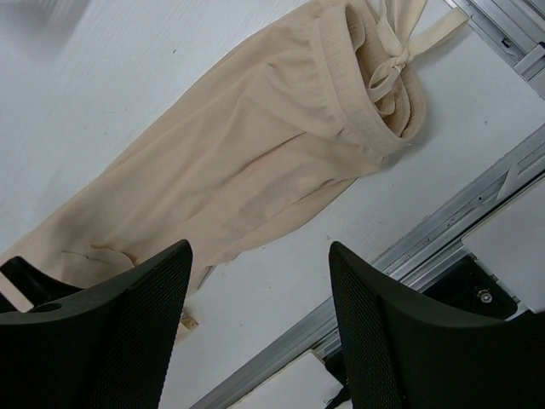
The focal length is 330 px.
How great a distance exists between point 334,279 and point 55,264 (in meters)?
0.449

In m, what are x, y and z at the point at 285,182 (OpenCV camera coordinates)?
(0.013, -0.028, 0.344)

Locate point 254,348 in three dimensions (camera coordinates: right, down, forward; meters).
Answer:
(-0.023, 0.171, 0.412)

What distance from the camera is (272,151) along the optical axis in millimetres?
340

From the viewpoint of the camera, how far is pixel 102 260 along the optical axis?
42.4cm

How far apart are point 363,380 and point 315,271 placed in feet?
0.887

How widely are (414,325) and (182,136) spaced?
1.111 feet

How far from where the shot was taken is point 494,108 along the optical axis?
0.284m

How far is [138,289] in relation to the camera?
9.2 cm

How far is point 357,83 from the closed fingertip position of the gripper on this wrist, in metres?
0.175

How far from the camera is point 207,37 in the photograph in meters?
0.329

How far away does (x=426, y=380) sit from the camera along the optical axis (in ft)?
0.197

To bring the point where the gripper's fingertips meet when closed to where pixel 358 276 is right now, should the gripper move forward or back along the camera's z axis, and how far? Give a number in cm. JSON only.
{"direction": "back", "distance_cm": 4.8}

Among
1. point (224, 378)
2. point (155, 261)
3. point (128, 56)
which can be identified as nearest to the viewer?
point (155, 261)

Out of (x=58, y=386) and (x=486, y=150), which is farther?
(x=486, y=150)

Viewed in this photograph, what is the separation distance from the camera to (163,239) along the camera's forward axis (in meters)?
0.397

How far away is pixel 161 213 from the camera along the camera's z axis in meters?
0.386

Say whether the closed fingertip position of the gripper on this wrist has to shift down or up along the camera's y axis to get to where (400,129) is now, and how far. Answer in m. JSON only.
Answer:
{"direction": "up", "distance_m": 0.082}

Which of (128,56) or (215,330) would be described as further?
(215,330)

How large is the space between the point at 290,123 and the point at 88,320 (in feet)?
0.910

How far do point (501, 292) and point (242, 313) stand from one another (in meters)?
0.274

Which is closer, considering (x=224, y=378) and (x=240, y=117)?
(x=240, y=117)

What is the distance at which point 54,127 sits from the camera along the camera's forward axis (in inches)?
15.80

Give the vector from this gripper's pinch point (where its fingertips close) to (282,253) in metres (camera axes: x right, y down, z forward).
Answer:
(0.017, 0.032, 0.220)

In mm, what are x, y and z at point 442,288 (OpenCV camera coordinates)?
(169, 78, 329)

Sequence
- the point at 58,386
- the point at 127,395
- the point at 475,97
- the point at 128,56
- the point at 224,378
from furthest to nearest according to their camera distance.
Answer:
the point at 224,378 → the point at 128,56 → the point at 475,97 → the point at 127,395 → the point at 58,386

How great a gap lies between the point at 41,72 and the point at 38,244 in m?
0.224
